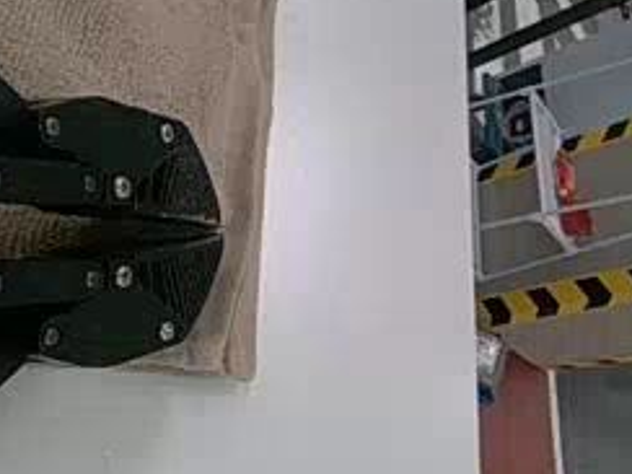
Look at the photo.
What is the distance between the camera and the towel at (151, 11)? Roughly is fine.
roughly 236 mm
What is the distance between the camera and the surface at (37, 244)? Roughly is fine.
roughly 188 mm
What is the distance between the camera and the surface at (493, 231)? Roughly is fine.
roughly 2225 mm
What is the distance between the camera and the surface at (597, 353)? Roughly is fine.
roughly 2325 mm
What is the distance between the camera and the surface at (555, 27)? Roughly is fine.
roughly 1864 mm
